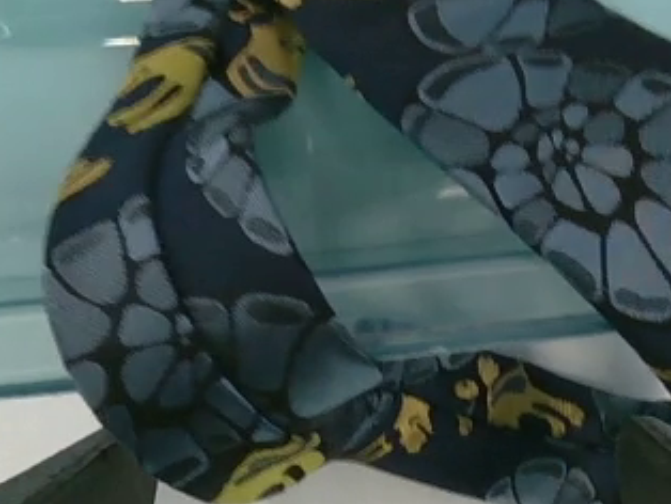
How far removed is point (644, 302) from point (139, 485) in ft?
0.28

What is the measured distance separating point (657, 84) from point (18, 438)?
0.16 meters

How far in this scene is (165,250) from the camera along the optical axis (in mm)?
109

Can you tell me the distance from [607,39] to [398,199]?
0.231 feet

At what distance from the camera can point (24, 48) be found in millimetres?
200

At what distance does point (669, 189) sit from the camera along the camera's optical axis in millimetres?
115

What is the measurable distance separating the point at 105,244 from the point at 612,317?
0.227 ft

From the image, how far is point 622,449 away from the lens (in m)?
0.14

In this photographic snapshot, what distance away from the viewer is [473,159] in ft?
0.43

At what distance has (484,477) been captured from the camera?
18.1 centimetres

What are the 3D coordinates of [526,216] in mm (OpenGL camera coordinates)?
(28, 5, -121)

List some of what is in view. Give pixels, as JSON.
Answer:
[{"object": "tie", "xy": [554, 178]}]

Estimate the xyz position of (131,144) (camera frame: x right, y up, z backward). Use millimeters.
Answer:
(-31, 16, -129)

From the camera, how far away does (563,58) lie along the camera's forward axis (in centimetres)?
13.5

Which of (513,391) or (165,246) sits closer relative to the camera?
(165,246)

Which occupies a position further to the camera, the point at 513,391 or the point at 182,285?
the point at 513,391

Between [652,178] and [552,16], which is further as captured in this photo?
[552,16]

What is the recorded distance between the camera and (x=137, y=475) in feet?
0.45
